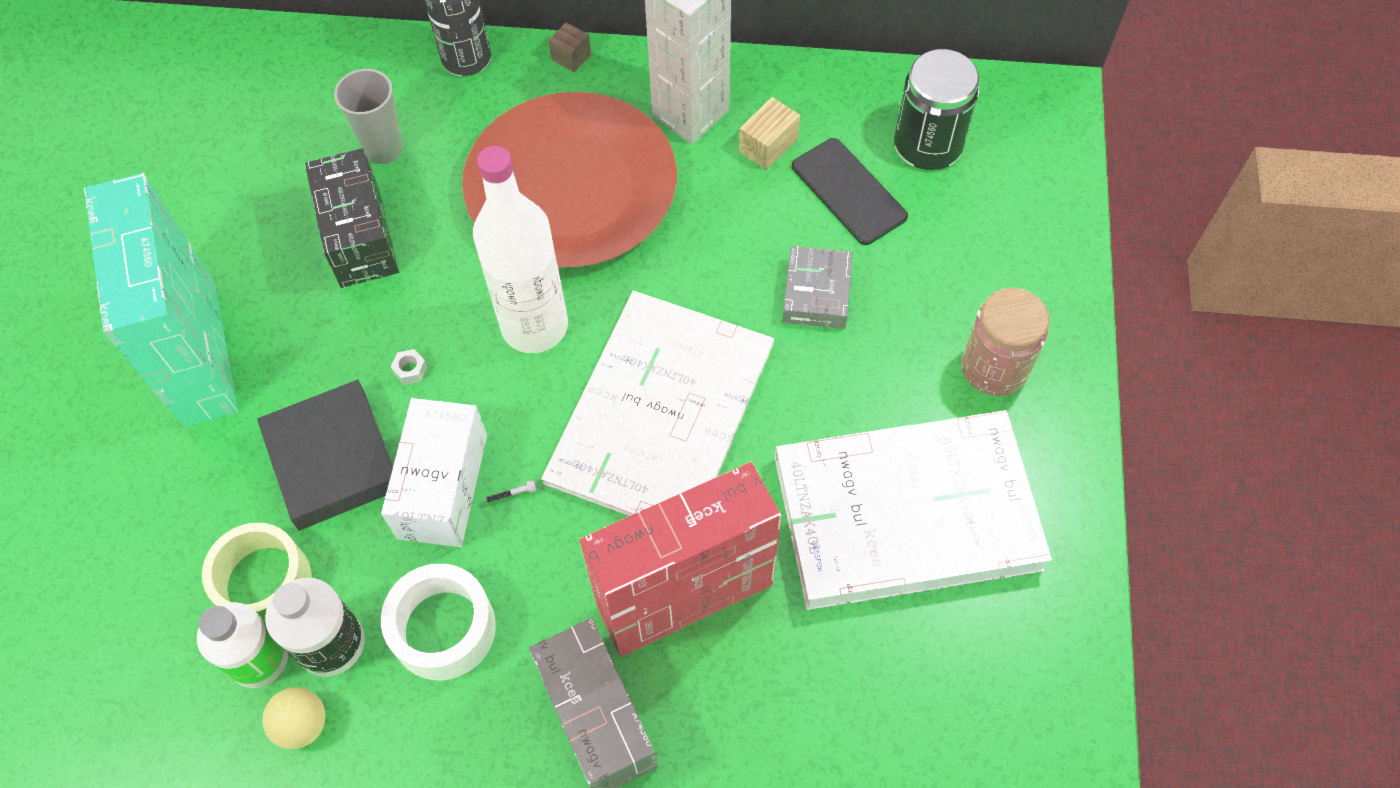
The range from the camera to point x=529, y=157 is 1.56 m.
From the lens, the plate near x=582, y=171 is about 1.55 m away.
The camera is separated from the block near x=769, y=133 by 1.52 m.
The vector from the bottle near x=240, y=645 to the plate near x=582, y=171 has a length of 0.67 m.
